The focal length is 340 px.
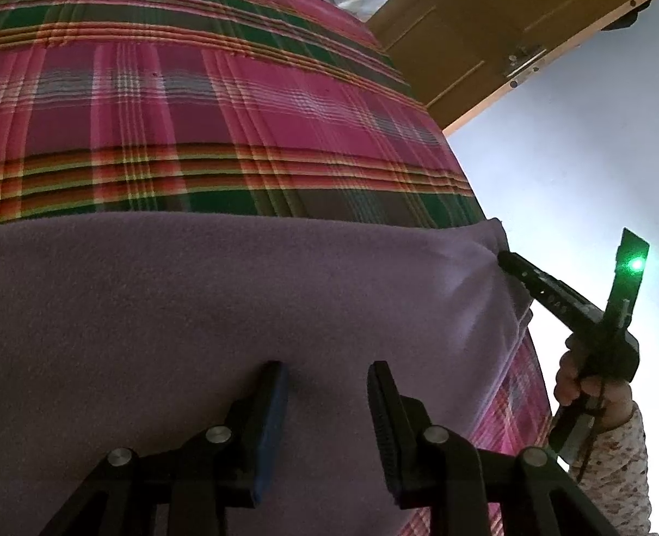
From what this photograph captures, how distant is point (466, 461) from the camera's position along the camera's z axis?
0.208 ft

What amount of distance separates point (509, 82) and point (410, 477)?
108.6 centimetres

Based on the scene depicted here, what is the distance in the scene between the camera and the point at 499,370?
0.715ft

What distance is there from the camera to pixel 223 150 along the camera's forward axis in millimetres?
161

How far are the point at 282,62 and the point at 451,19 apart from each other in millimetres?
1230

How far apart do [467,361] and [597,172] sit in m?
1.139

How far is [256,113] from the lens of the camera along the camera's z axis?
0.621ft

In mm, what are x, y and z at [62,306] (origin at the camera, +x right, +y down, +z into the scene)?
(-80, 11, 76)

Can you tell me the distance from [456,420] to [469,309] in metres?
0.085

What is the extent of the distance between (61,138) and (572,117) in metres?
1.359

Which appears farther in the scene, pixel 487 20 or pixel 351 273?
pixel 487 20

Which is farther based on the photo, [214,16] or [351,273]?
[214,16]

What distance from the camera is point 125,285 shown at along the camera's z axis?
0.092m

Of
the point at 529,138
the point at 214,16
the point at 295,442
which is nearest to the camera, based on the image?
the point at 295,442

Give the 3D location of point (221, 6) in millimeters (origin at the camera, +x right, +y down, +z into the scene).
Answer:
(-102, -252, 233)

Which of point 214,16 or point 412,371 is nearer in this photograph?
point 412,371

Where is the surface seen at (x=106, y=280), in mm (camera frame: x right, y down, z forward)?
(-70, 3, 88)

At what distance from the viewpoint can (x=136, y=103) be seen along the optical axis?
5.41 inches

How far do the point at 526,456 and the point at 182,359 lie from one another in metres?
0.106

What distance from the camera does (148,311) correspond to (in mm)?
96

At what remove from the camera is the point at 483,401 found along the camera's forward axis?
0.194m

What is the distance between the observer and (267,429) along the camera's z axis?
0.269 ft

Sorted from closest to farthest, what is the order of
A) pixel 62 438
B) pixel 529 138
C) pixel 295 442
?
pixel 62 438
pixel 295 442
pixel 529 138
